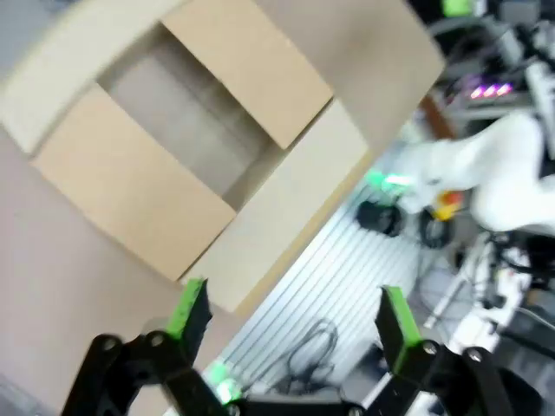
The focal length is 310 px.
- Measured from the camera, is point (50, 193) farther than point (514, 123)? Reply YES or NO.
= NO
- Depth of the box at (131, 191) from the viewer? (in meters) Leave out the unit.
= 0.346
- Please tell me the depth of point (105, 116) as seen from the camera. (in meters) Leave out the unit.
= 0.314
